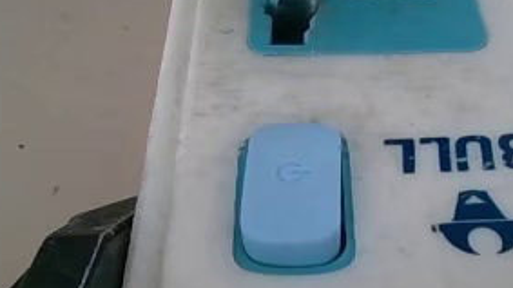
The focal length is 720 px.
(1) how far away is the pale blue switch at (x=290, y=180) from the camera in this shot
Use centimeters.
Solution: 7.8cm
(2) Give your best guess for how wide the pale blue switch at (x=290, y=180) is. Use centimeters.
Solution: 1.1cm
